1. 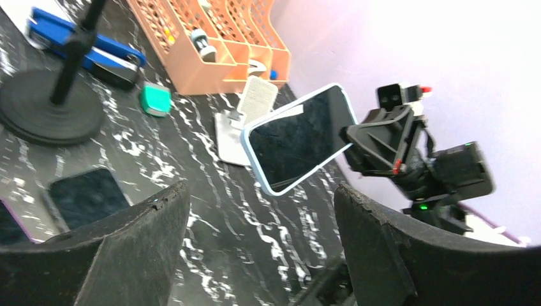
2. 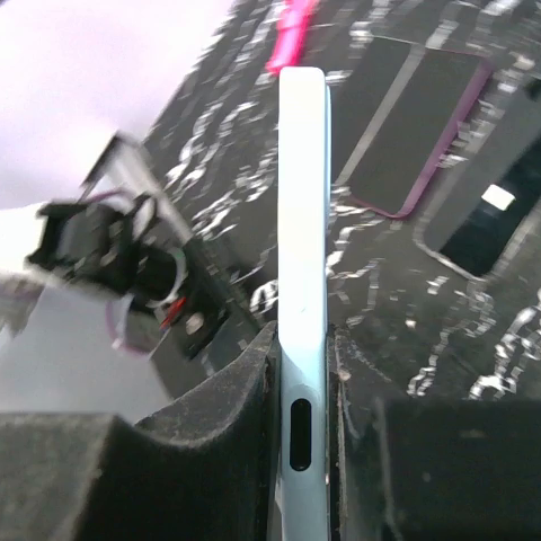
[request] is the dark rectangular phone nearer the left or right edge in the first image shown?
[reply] left
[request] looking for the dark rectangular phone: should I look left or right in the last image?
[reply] right
